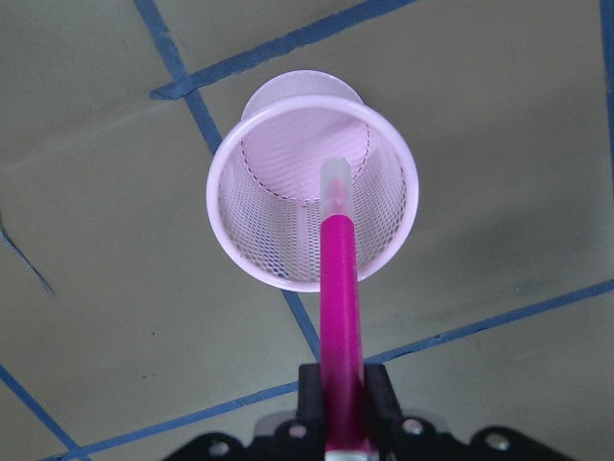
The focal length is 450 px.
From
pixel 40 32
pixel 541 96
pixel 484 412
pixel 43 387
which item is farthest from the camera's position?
pixel 484 412

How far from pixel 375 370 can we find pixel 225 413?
27.3 cm

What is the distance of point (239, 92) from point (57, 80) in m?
0.103

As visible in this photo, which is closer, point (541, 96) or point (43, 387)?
point (541, 96)

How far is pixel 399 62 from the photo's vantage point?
0.843ft

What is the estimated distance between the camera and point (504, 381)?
379 millimetres

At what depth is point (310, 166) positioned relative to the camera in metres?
0.278

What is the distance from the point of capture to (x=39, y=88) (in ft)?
0.837

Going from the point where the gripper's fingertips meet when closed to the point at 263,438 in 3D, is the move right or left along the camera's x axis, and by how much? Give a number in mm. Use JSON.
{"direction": "left", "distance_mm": 24}

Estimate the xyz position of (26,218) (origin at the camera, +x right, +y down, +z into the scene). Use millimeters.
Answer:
(-185, -8, 292)

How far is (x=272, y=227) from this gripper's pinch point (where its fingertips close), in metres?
0.111

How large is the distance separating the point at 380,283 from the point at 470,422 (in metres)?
0.178

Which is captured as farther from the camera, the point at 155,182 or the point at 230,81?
the point at 155,182

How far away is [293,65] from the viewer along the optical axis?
0.255m

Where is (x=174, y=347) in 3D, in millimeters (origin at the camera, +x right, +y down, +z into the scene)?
(-105, 90, 346)

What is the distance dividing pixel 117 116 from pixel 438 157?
198 millimetres

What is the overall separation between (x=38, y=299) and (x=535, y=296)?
367 mm

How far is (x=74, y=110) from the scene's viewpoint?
262 millimetres

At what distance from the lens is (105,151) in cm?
27.3

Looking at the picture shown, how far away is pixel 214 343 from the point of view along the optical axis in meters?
0.346

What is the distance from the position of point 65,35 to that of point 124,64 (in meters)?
0.033

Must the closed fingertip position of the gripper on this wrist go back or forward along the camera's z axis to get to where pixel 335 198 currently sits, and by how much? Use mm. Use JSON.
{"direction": "forward", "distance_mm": 40}

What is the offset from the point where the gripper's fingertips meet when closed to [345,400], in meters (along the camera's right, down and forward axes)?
(0.000, -0.002, -0.014)

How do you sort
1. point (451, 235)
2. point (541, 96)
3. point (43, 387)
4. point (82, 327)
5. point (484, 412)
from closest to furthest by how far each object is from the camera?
point (541, 96)
point (451, 235)
point (82, 327)
point (43, 387)
point (484, 412)

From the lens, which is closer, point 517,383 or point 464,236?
point 464,236

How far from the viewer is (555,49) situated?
257 millimetres

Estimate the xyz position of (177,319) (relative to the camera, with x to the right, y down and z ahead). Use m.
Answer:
(-0.099, 0.066, 0.334)
